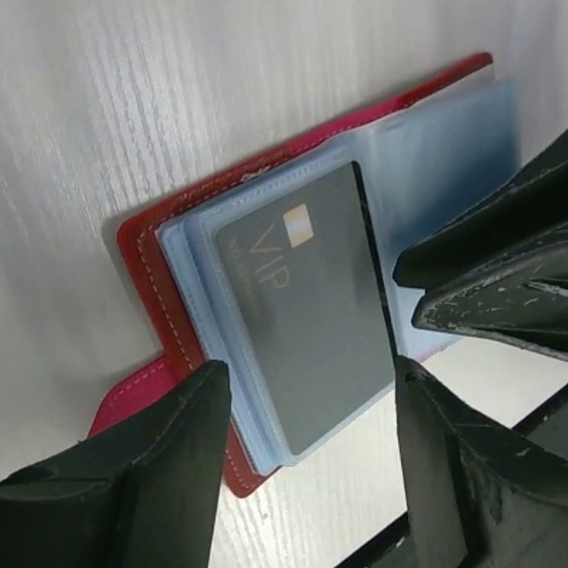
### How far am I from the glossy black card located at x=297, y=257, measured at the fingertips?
1.5 in

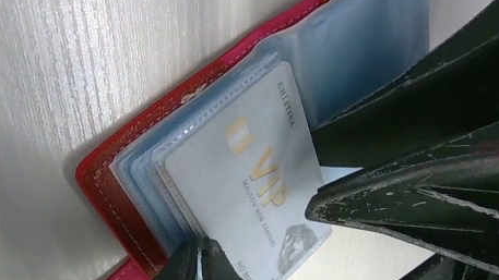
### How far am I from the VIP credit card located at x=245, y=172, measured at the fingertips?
1.2 in

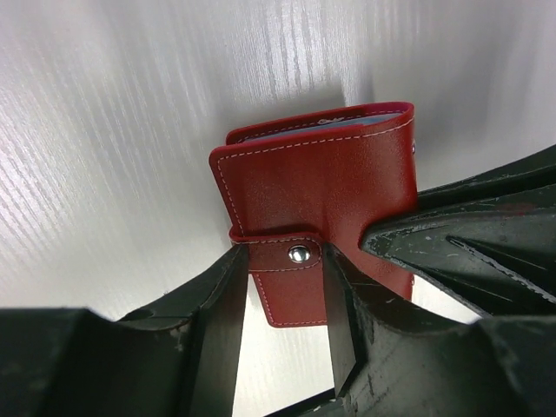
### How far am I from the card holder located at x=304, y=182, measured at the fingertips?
1.3 in

